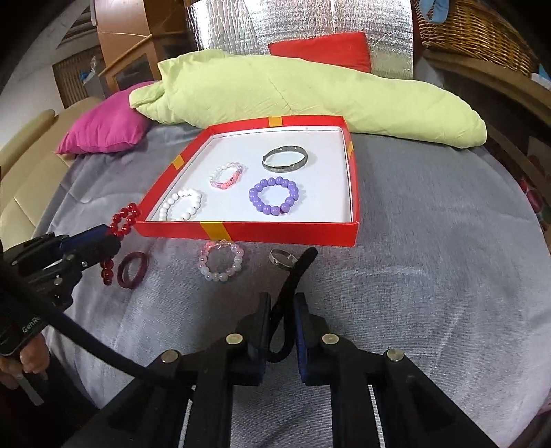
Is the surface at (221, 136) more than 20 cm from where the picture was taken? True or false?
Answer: true
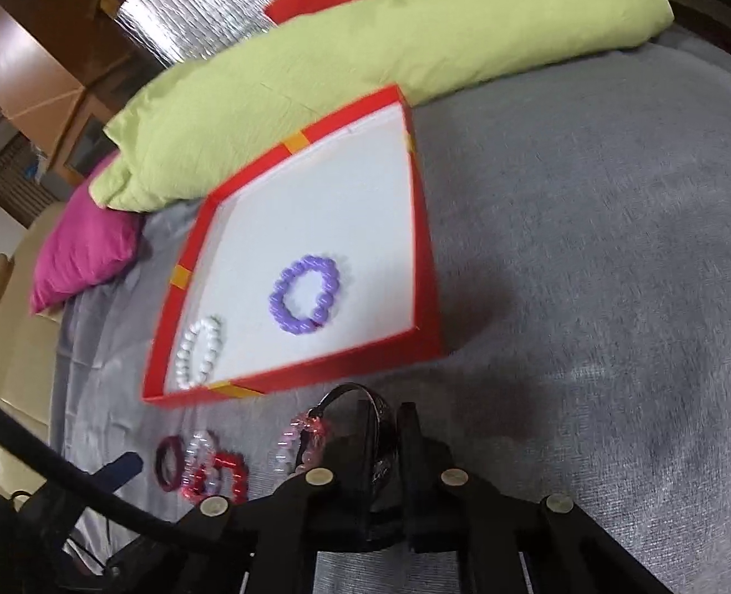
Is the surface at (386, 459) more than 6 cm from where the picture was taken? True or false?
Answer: true
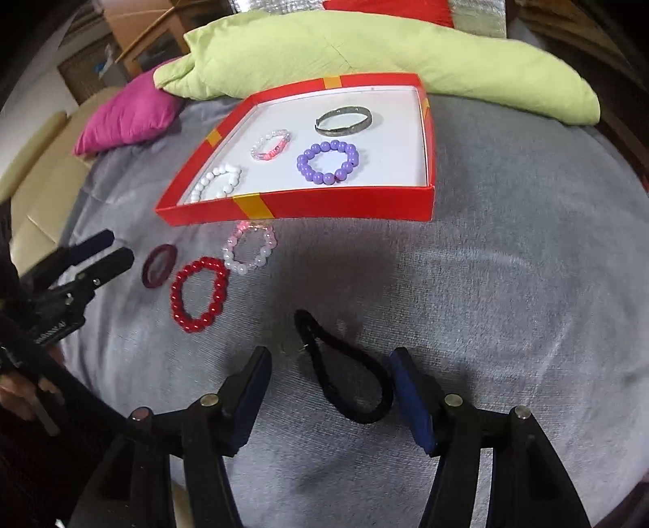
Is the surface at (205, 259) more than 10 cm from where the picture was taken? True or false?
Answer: true
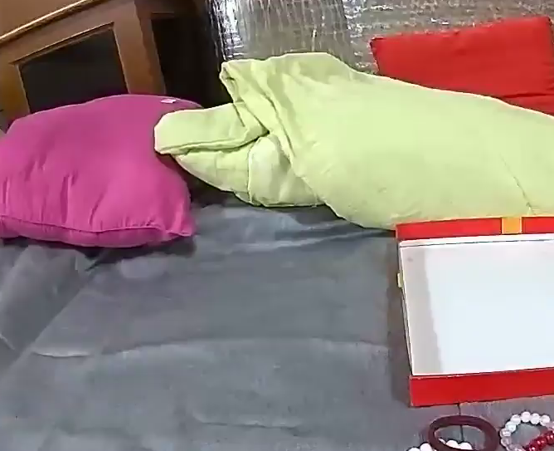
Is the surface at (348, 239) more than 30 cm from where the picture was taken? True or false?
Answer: true
